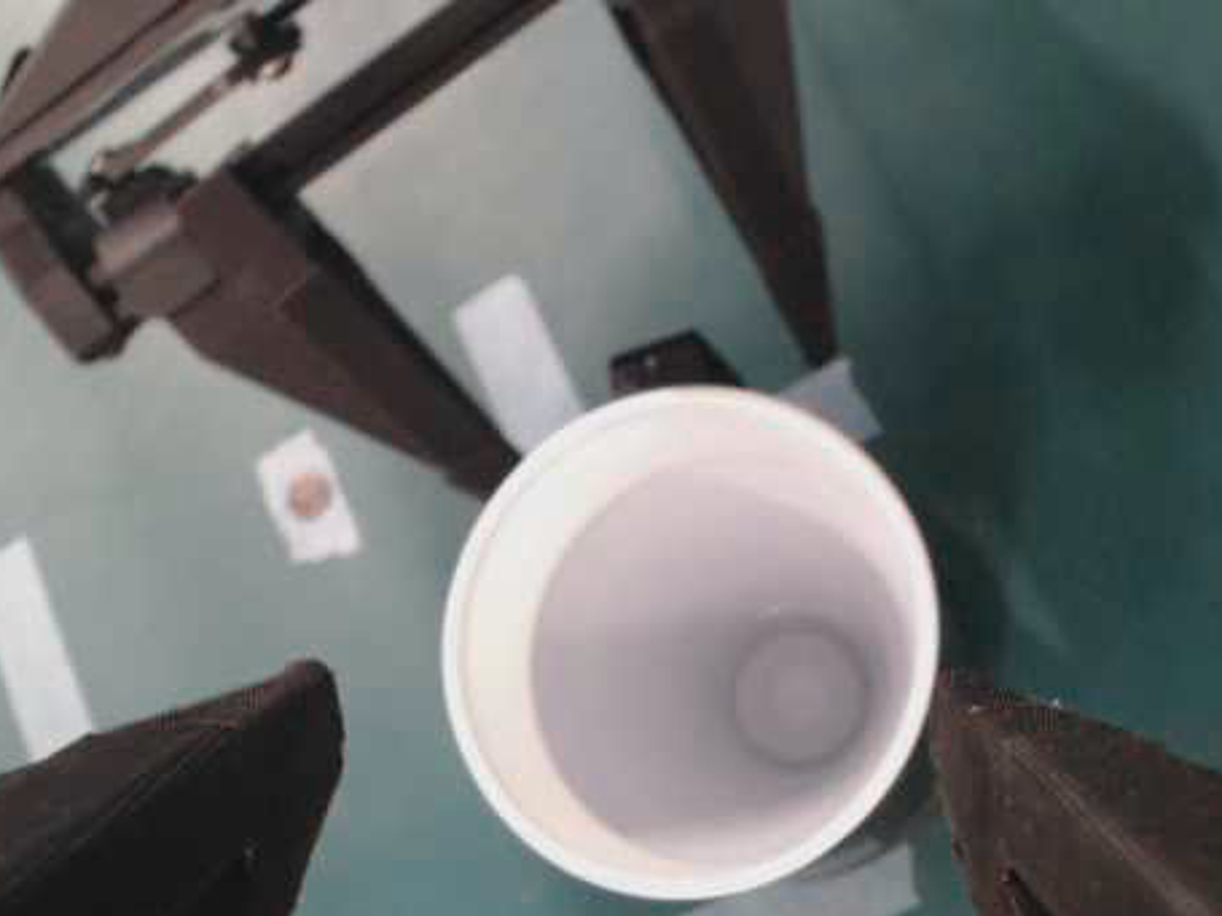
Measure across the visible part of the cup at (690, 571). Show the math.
Physical size: about 7.8 cm
Edges: (690, 388), (690, 901)
Size in the image = 901 - 388 = 513 px
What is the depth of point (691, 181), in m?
0.370
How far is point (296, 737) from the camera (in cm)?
15.3
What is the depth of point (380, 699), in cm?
37.8
